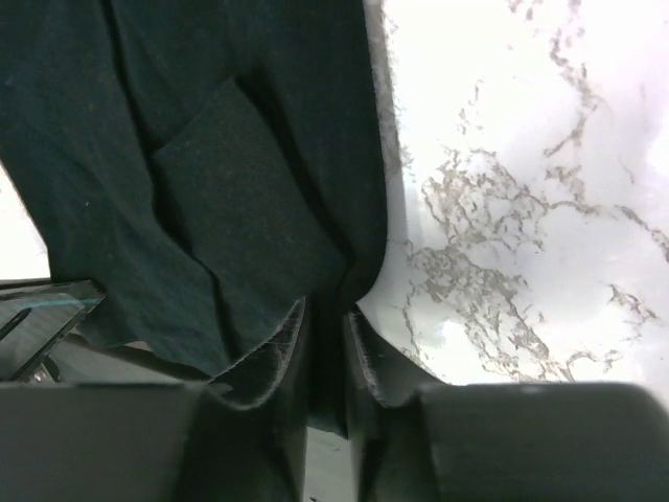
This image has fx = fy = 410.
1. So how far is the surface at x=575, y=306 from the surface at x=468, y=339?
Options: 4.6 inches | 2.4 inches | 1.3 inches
1.3 inches
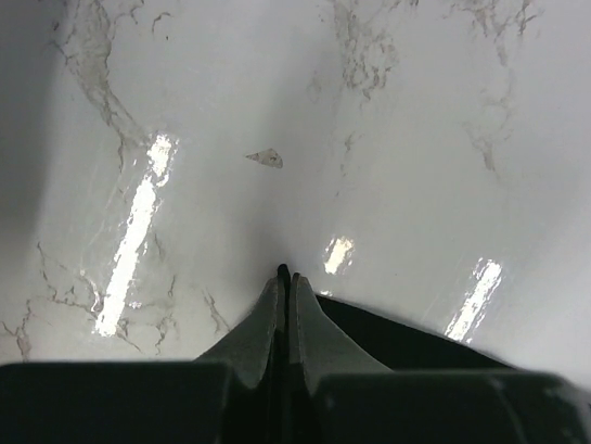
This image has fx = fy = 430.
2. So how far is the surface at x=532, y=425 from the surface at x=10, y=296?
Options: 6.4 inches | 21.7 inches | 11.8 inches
6.4 inches
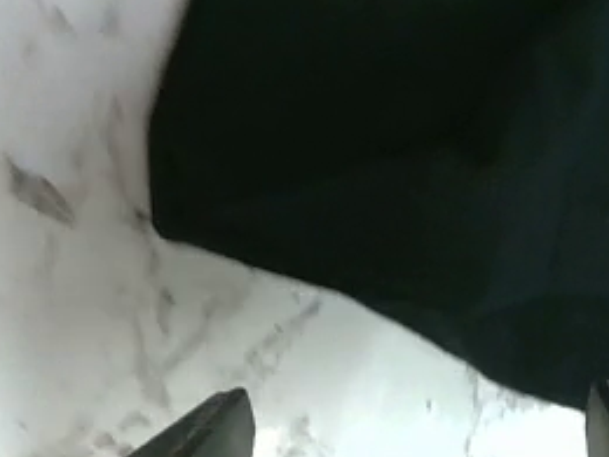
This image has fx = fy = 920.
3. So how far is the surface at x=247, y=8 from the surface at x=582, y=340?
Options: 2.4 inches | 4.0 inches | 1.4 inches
4.0 inches
